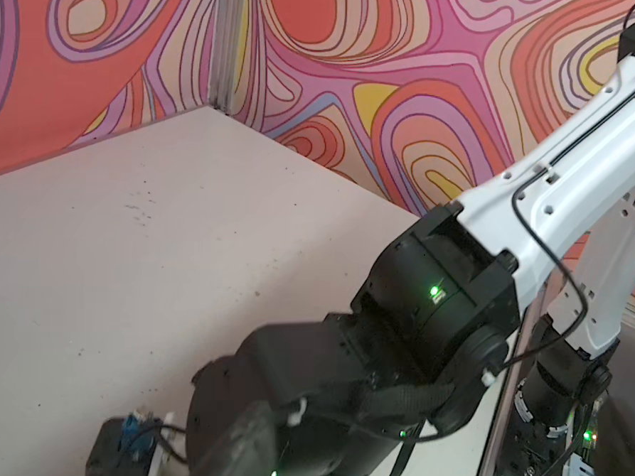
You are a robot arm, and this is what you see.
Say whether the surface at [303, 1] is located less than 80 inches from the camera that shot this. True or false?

True

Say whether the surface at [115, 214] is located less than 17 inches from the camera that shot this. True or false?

False

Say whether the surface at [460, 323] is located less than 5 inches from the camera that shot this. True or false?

False

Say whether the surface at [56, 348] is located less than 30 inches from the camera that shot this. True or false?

True

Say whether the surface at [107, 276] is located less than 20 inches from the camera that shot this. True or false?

False

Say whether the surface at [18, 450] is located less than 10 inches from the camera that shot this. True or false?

False

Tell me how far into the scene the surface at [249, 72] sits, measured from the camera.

About 39.8 inches

